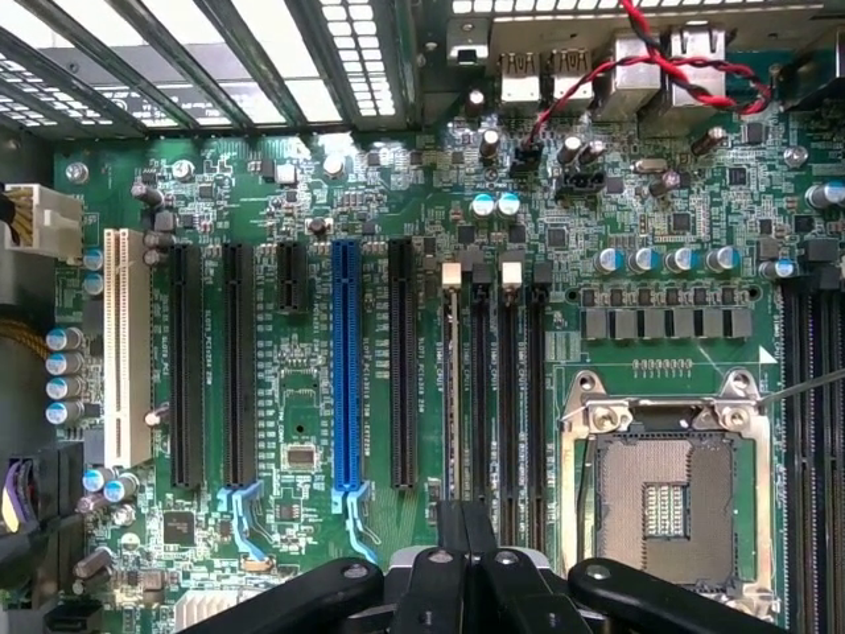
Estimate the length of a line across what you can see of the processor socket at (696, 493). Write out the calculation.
Physical size ≈ 7.7 cm
Opposite edges: (560, 495), (771, 492)
Apparent size = sqrt((771 - 560)^2 + (495 - 492)^2) = 211 px
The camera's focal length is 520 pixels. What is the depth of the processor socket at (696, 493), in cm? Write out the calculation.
Depth = focal length * physical size / apparent size = 520 * 7.7 / 211 = 19.0 cm
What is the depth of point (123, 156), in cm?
20.0
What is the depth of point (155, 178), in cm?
19.9
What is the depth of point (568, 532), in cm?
19.1
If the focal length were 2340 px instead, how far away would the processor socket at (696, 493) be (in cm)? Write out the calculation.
Depth = focal length * physical size / apparent size = 2340 * 7.7 / 211 = 85.4 cm
